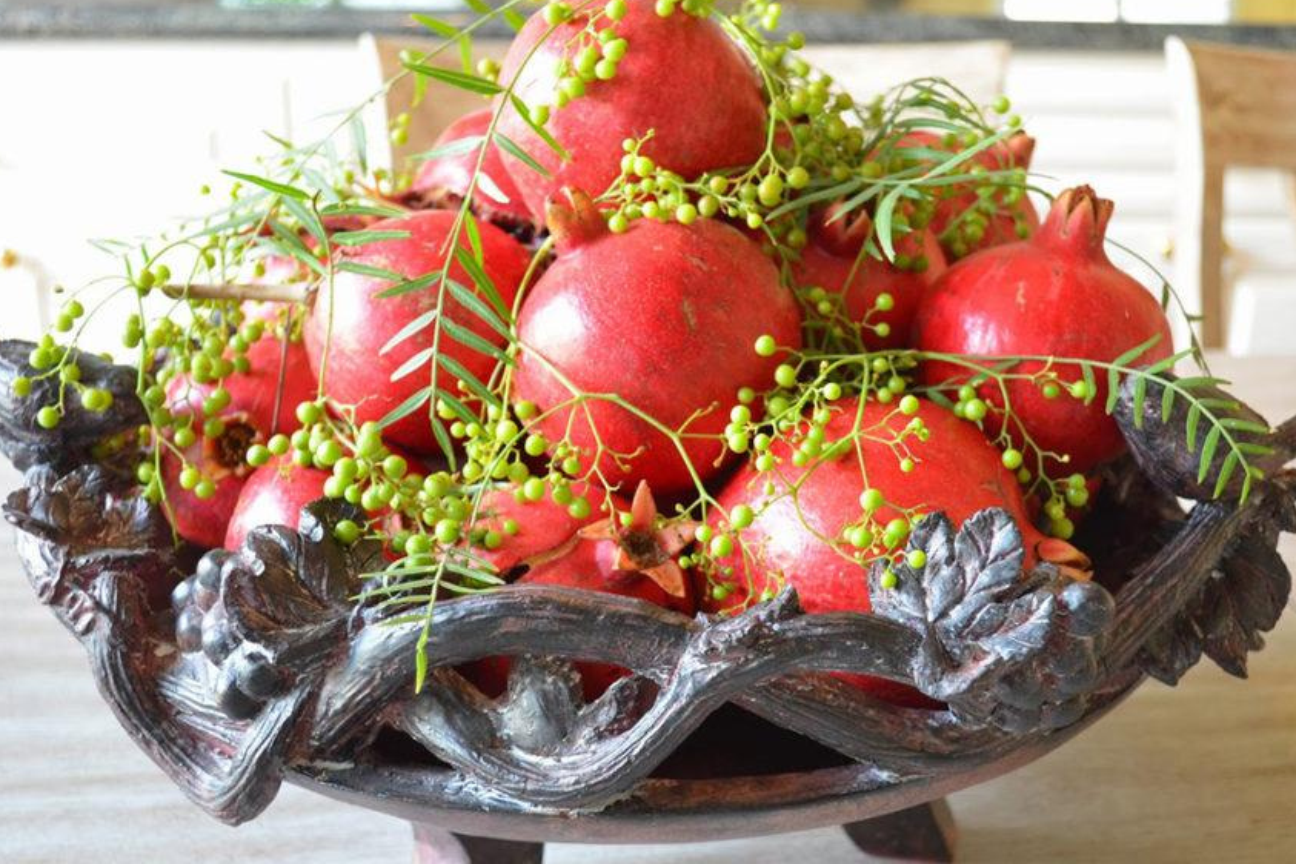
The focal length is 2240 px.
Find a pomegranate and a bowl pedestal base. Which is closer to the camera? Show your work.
Pomegranate: at (843, 503), depth ≈ 64.8 cm
Bowl pedestal base: at (870, 838), depth ≈ 76.8 cm
Depths: 64.8 < 76.8
Closer: pomegranate
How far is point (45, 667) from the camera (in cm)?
87.3
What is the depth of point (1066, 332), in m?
0.693
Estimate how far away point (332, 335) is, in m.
0.688
